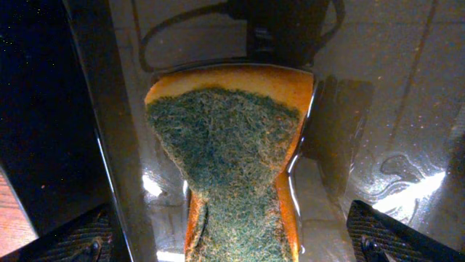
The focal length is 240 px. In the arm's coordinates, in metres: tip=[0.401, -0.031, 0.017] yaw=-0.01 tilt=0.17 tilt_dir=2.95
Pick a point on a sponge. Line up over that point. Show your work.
Sponge: pixel (232, 160)
Going straight down, the gripper lands at: (229, 214)
Offset right in the image ≈ 0.000 m
Offset up in the image ≈ 0.025 m
Image right, in the arm's axes = (cos(yaw), sin(yaw)) = (cos(-0.01), sin(-0.01)) = (1.000, -0.010)
Image up, in the arm's axes = (-sin(yaw), cos(yaw)) = (0.010, 1.000)
Move = offset right * image right + offset up * image up = 0.000 * (1.000, -0.010) + 0.025 * (0.010, 1.000) = (0.000, 0.025) m
Goal = tip + move = (0.401, -0.031) + (0.000, 0.025) = (0.401, -0.006) m
Distance to move = sqrt(0.000^2 + 0.025^2) = 0.025 m
Lined up already (within 0.02 m)? 0.025 >= 0.02, so no
